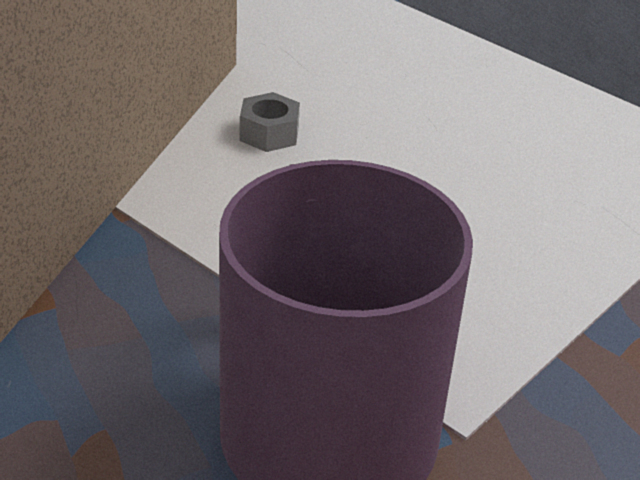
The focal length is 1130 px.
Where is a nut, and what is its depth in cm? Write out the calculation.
Pixel: (269, 121)
Edge pixels: (240, 122), (298, 122)
Apparent size = 298 - 240 = 58 px
Real size ≈ 3.2 cm
Distance from the camera = focal length · real size / apparent size = 1130 · 3.2 / 58 = 62.3 cm
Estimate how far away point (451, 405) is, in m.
0.485
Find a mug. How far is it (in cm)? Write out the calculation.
Pixel: (333, 362)
Edge pixels: (219, 320), (460, 320)
Apparent size = 460 - 219 = 241 px
Real size ≈ 8.7 cm
Distance from the camera = focal length · real size / apparent size = 1130 · 8.7 / 241 = 40.8 cm
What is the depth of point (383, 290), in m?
0.471
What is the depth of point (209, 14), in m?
0.640
